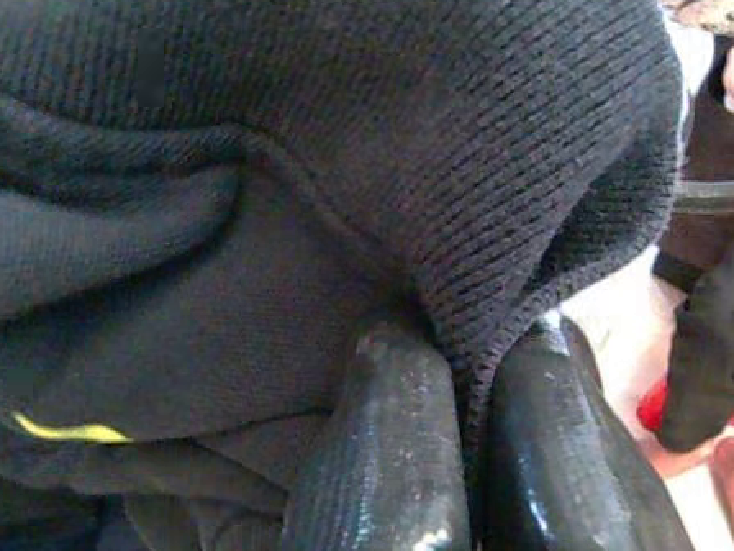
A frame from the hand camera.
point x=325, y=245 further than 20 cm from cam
no

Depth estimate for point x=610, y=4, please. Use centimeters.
I'd estimate 6.9 cm.

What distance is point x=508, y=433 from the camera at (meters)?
Around 0.065 m.

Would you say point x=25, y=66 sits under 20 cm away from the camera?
yes

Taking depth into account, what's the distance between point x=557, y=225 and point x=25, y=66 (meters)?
Best guess: 0.067 m.

